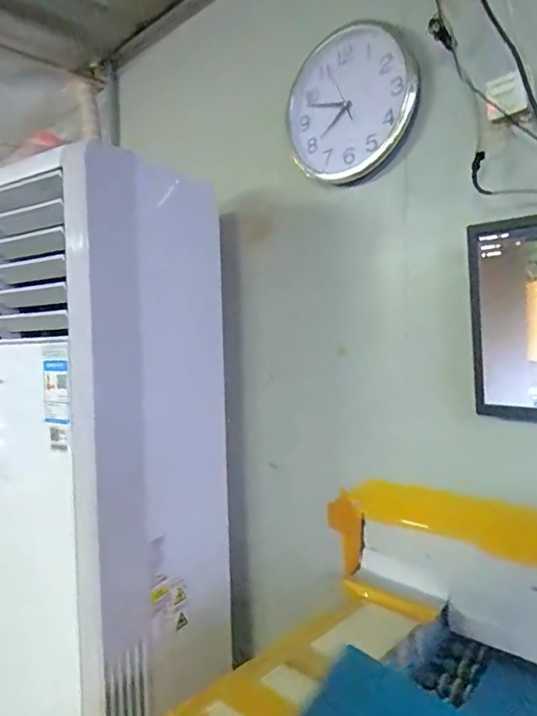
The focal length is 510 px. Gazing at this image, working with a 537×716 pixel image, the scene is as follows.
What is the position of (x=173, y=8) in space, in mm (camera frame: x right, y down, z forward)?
(-222, -812, 1193)

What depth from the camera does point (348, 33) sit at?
3.032 ft

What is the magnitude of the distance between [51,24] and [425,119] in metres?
0.874

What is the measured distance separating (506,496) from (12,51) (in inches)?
59.04

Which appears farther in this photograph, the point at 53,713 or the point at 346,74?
the point at 53,713

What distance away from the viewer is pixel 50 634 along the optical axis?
141.9 cm

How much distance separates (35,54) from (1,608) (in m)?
1.427

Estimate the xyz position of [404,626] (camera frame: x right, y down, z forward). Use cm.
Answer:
(22.6, 44.8, 85.4)

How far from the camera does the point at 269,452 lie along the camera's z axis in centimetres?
124.7

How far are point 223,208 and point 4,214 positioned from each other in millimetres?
548

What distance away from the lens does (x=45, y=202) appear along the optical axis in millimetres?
865

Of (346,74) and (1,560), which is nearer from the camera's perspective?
(346,74)

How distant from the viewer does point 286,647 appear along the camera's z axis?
78.8 centimetres

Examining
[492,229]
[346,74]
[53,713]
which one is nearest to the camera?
[492,229]

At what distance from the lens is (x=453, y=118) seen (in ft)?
2.764

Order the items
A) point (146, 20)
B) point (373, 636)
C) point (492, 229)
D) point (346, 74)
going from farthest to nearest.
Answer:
point (146, 20) > point (346, 74) > point (373, 636) > point (492, 229)

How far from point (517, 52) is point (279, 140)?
2.101 ft

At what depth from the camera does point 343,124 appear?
0.967 m

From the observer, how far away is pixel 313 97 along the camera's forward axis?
3.276 ft

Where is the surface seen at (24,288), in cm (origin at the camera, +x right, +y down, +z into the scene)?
(-45.2, -12.9, 95.0)

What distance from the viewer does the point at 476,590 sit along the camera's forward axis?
0.899m

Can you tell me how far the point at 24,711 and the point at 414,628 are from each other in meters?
1.161
